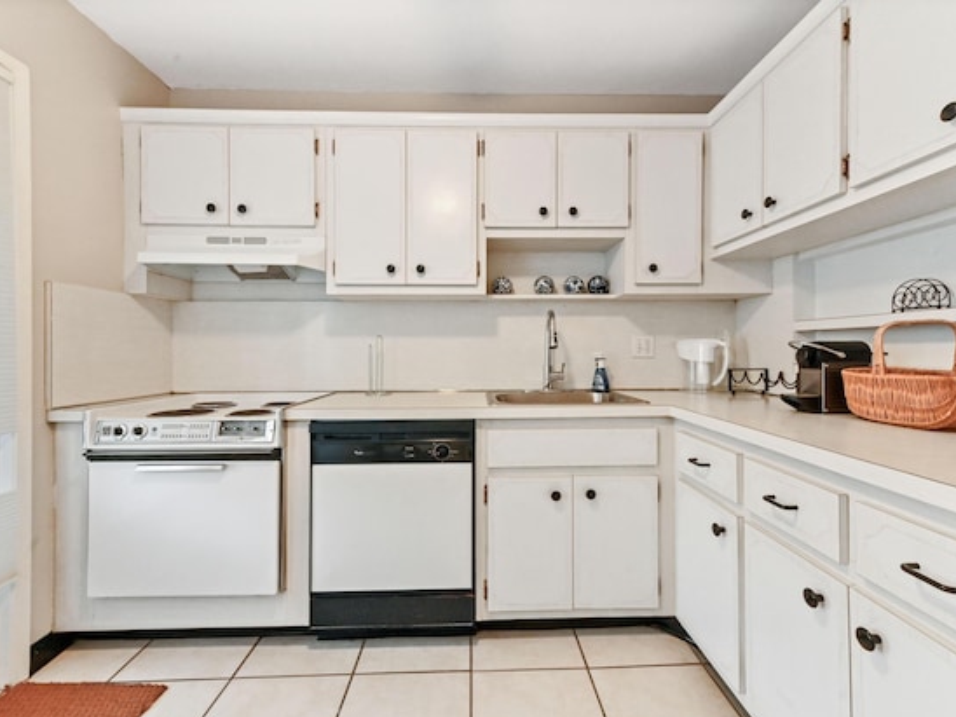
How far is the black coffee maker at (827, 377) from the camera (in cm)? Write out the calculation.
Opposite edges: (781, 399), (870, 347)
Actual size ≈ 34.0 cm
Size in the image = √((870 − 781)² + (399 − 347)²) = 103 px
Focal length ≈ 510 px
Distance = focal length × actual size ÷ size in the image = 510 × 34.0 ÷ 103 = 168.3 cm
